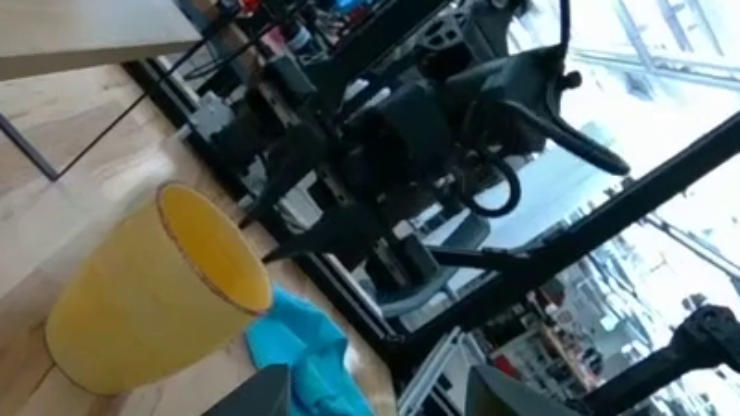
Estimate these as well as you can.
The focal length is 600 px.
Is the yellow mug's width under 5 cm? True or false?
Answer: False.
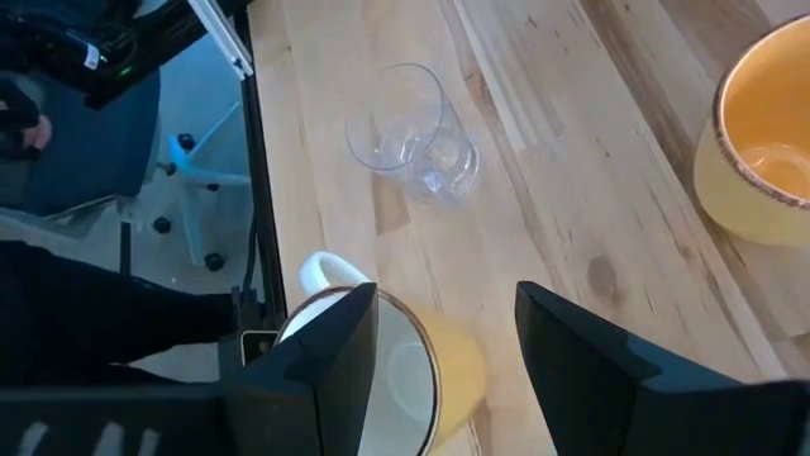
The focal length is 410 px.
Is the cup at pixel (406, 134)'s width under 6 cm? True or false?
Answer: False.
